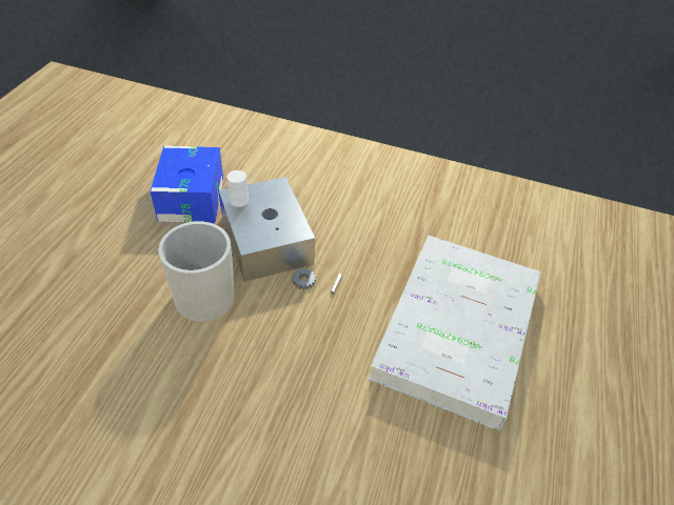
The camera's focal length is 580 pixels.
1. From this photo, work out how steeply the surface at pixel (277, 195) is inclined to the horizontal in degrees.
0
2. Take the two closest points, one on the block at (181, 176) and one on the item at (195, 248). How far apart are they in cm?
9.8
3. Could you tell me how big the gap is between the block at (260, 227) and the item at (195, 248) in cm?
1.5
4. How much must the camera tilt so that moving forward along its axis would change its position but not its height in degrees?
48
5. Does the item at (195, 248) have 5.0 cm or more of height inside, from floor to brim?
yes
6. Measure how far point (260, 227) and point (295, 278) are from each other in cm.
8.2
